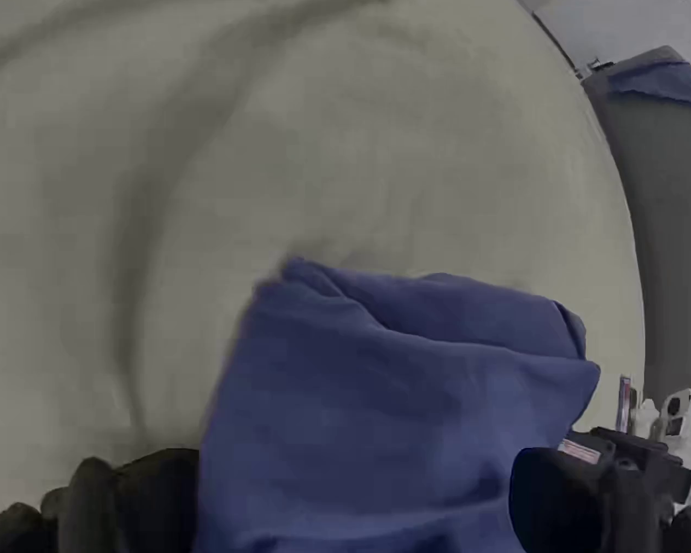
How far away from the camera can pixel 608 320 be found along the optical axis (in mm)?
324

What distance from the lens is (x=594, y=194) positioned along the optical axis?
0.384 meters

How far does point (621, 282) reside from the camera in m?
0.393

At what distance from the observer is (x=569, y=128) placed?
399 mm

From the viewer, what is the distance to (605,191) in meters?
0.444
